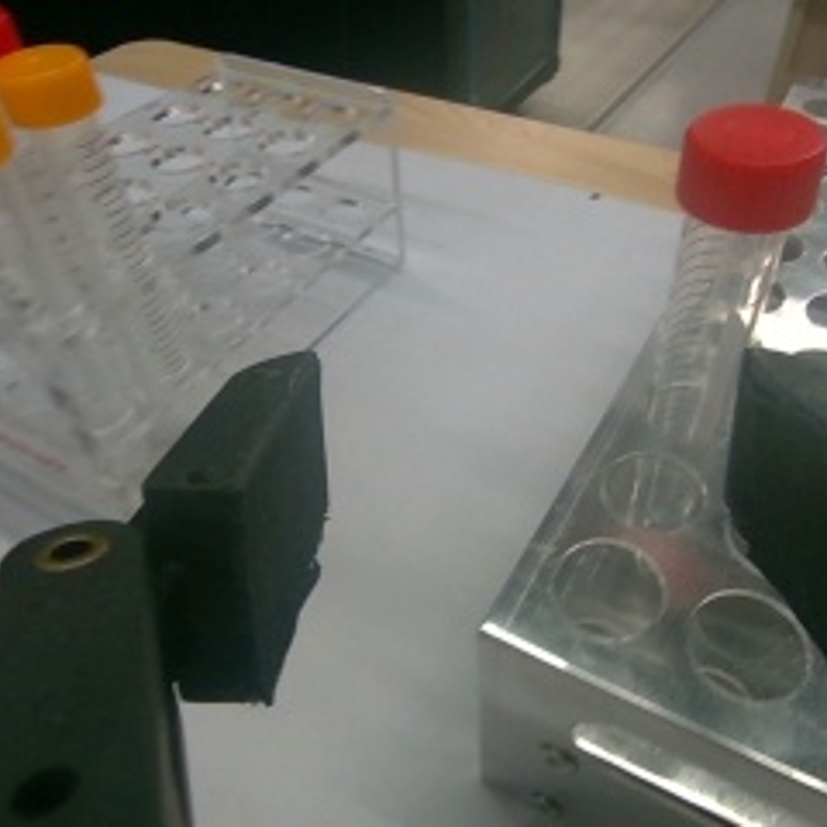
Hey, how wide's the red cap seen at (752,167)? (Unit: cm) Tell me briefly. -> That'd be about 2.0 cm.
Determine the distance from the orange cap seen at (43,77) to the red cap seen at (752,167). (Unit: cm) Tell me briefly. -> I'd say 14.7 cm.
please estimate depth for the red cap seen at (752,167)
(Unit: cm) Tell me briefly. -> Approximately 10.5 cm.
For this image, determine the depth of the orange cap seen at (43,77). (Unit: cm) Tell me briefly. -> 15.9 cm, roughly.
